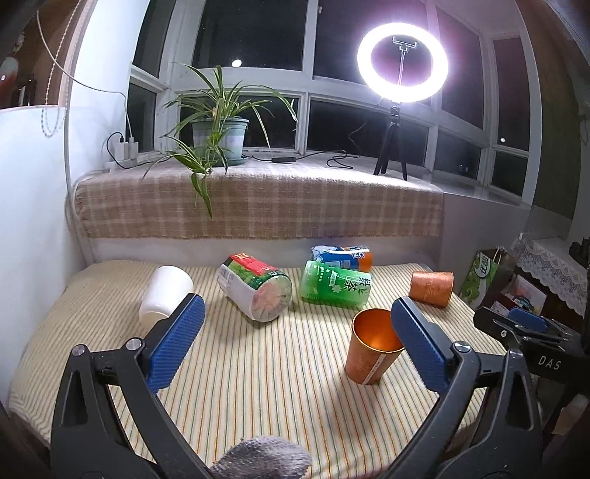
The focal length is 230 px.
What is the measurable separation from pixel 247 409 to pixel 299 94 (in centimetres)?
126.6

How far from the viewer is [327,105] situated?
1.12 m

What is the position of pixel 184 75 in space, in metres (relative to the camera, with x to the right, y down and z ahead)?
(-0.580, -0.826, 0.871)

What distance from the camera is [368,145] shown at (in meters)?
1.26

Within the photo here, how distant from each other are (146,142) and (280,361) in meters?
1.17

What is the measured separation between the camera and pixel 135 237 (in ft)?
1.39

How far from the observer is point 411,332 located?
3.26 inches

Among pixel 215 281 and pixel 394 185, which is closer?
pixel 215 281

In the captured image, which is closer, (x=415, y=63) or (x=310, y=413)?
(x=310, y=413)

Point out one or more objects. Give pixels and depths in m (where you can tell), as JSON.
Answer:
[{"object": "white cup", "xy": [164, 294], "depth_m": 0.275}, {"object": "checked cloth ledge", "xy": [258, 202], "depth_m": 0.444}, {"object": "plant", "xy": [217, 125], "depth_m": 0.374}, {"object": "ring light", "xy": [402, 62]}, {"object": "orange cup", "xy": [370, 346]}]

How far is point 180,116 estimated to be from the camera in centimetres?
100.2

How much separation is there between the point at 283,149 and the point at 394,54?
0.81 meters

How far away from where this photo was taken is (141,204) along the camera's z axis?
39.6cm

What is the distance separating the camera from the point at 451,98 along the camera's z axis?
1175 mm

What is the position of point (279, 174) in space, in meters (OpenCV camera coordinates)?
(-0.031, -0.117, 0.442)

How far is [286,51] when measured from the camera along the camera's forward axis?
3.076 feet

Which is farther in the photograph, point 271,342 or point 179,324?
point 271,342

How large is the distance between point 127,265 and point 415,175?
1595mm
